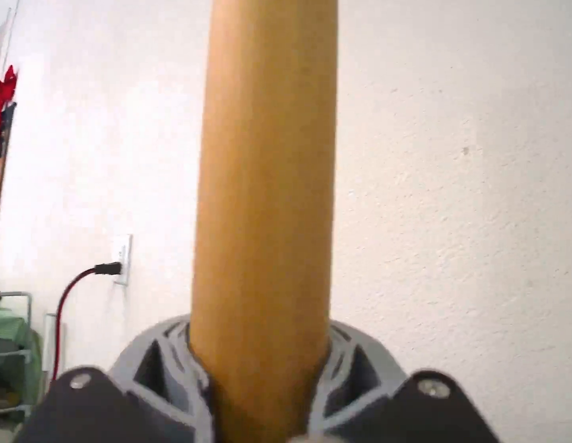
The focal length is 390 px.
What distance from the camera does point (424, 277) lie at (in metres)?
0.462

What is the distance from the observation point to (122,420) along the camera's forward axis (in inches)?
2.65

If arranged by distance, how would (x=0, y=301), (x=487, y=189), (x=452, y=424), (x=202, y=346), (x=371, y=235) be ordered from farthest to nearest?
(x=0, y=301) > (x=371, y=235) > (x=487, y=189) > (x=202, y=346) > (x=452, y=424)

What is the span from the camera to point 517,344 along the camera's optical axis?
395mm

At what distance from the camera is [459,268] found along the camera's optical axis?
438mm

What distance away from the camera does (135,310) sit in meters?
0.812

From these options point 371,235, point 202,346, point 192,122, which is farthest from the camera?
point 192,122

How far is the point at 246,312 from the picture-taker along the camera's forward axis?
0.085 metres

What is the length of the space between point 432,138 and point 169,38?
0.653 m

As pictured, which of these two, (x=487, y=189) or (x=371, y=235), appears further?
(x=371, y=235)

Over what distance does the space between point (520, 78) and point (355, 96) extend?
206mm

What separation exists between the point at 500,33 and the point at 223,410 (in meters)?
0.500

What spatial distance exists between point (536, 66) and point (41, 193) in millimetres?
1373

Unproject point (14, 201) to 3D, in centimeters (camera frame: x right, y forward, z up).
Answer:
(-107.3, 139.2, 7.2)

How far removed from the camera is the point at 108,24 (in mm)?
1037

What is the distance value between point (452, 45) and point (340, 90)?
161 millimetres

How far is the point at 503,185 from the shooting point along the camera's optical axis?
416 mm

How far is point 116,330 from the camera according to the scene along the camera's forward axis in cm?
85.4

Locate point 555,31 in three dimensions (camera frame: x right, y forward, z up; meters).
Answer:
(0.299, 0.385, 0.205)

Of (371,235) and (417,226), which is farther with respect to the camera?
(371,235)

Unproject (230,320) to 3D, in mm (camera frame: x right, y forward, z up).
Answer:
(-12, 86, -22)

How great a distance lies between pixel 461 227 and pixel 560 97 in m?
0.173

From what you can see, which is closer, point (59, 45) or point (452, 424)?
point (452, 424)
